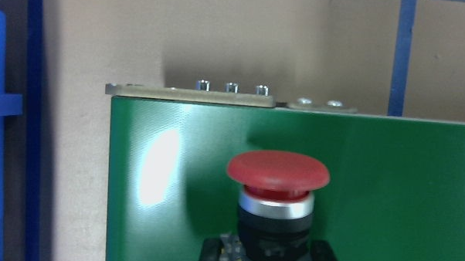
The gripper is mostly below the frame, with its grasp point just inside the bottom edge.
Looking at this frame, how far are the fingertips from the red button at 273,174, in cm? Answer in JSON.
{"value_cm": 4.9}

